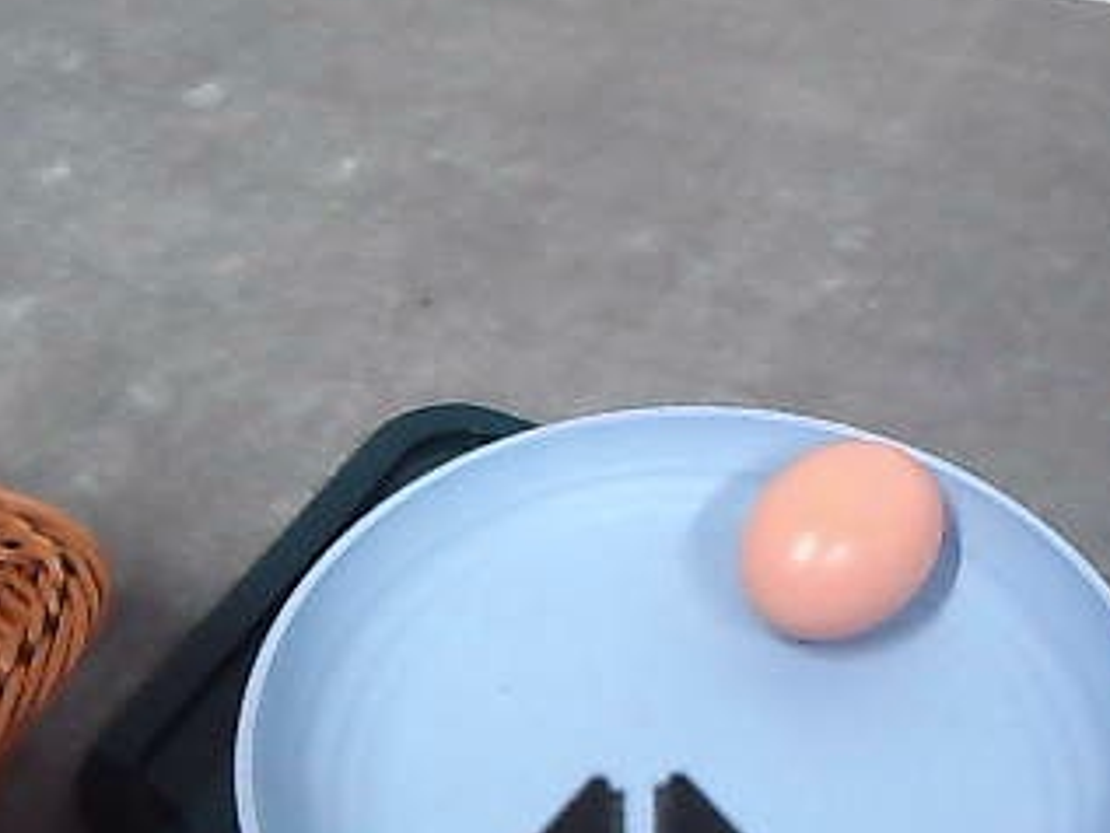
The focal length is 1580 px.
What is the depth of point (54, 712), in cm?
38.2
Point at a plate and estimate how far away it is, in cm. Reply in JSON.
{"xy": [957, 778], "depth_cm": 35.4}
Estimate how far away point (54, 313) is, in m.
0.504
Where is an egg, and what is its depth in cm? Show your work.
Position in the image: (849, 526)
Edge pixels: (744, 540), (940, 540)
Size in the image = 940 - 744 = 196 px
Actual size ≈ 4.6 cm
Depth = focal length · actual size / size in the image = 1580 · 4.6 / 196 = 37.1 cm
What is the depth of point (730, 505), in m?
0.409
